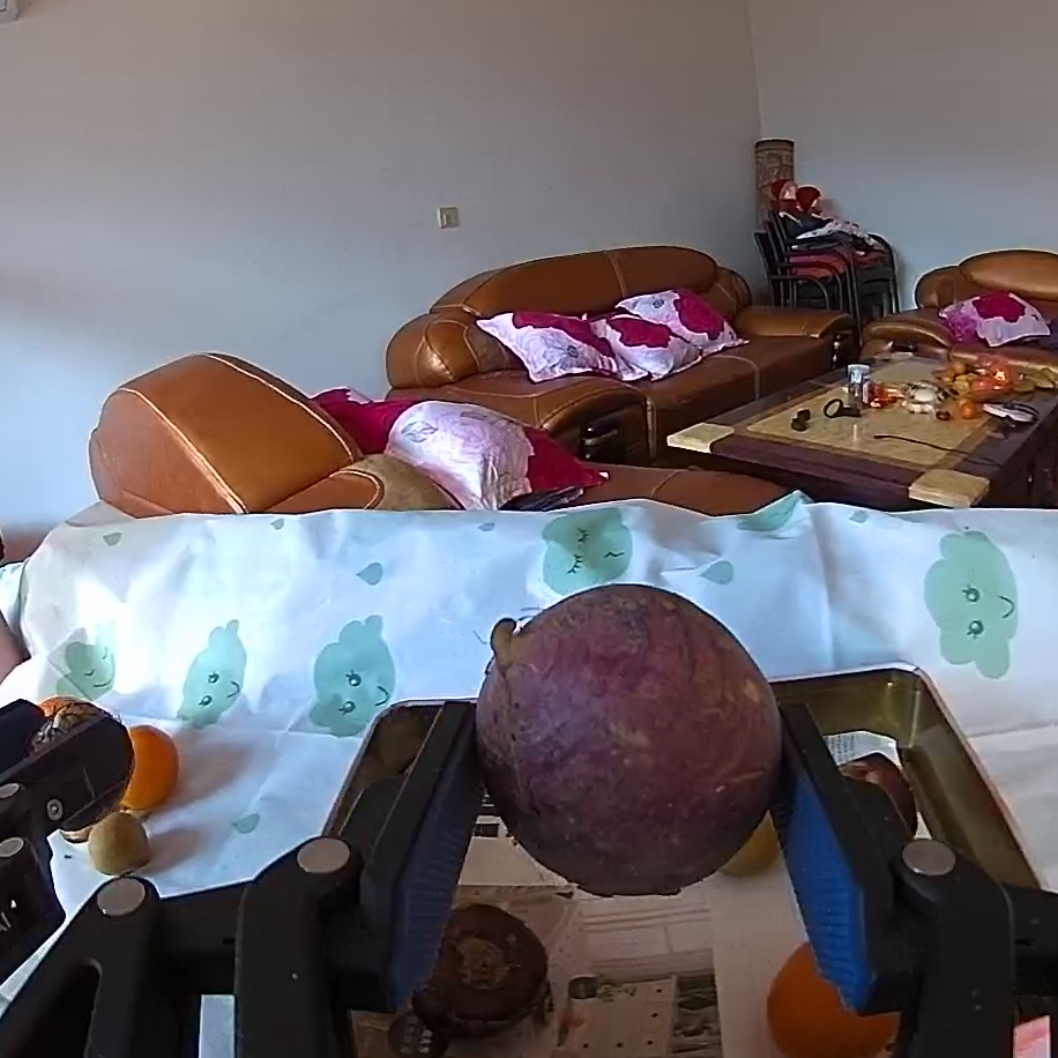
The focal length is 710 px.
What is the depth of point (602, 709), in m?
0.09
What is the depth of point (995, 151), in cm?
328.3
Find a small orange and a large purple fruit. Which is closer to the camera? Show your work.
Small orange: pixel (806, 1020), depth ≈ 14.1 cm
Large purple fruit: pixel (626, 728), depth ≈ 9.2 cm
Depths: 9.2 < 14.1
Closer to the camera: large purple fruit
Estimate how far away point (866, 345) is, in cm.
331.7
